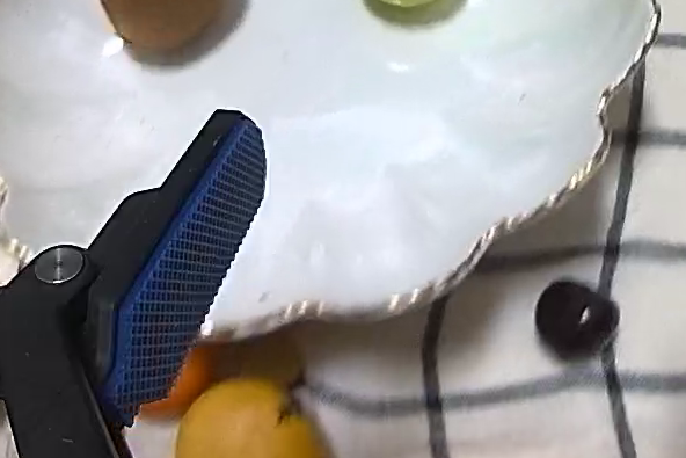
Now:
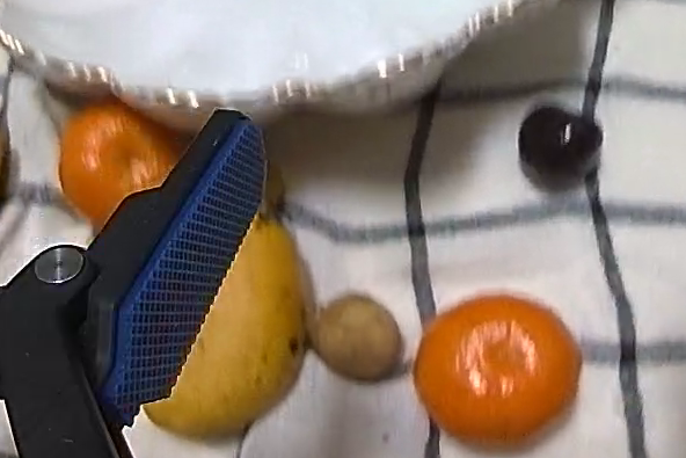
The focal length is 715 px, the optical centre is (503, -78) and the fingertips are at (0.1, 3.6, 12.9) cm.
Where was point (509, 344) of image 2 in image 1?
out of view
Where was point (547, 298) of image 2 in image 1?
out of view
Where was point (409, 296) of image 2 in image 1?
out of view
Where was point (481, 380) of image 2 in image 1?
out of view
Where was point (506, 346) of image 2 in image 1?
out of view
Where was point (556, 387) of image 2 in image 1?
out of view
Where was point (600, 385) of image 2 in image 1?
out of view
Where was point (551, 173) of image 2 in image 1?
[567, 350]
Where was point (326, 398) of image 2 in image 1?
out of view
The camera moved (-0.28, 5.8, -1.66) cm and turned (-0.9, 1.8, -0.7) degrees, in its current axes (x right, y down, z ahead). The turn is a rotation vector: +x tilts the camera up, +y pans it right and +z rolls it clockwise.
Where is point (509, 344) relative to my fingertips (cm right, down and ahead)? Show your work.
Same point in image 1: out of view, so can't triangulate
Estimated depth ≈ 16.5 cm
Right of the camera ≈ 0.2 cm
Down from the camera ≈ 11.1 cm
From the fingertips = (right, down, depth) - fingertips = (0.2, 11.1, 16.5) - (0.1, 3.6, 12.9) = (0.1, 7.5, 3.6) cm
Is that point where the fingertips would close? no
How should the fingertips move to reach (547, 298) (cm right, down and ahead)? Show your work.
Same point in image 1: out of view, so can't triangulate
Estimated depth ≈ 20.6 cm
Right of the camera ≈ 1.4 cm
Down from the camera ≈ 12.0 cm
From the fingertips = (right, down, depth) - fingertips = (1.4, 12.0, 20.6) - (0.1, 3.6, 12.9) = (1.3, 8.4, 7.7) cm
Is that point where the fingertips would close? no
